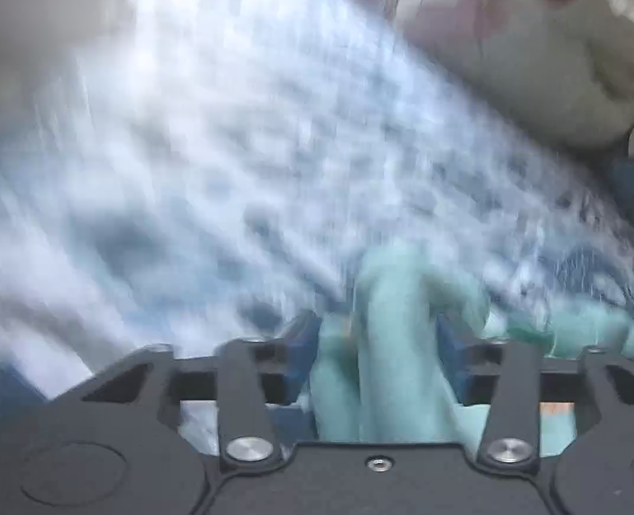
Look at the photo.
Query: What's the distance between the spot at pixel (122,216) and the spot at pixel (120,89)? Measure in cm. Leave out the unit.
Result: 11.8
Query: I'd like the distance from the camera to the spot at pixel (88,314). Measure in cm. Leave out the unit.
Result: 15.3
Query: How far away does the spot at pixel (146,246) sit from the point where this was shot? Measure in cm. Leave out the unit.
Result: 18.9
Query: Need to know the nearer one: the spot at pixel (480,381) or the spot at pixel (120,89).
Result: spot at pixel (480,381)
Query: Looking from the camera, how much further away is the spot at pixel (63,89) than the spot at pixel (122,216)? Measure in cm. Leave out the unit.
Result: 3.6
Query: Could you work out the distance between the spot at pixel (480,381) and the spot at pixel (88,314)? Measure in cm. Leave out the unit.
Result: 13.9
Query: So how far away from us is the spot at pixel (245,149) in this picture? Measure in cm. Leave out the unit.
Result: 27.7
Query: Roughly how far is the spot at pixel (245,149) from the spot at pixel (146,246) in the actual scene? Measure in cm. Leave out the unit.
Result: 11.3
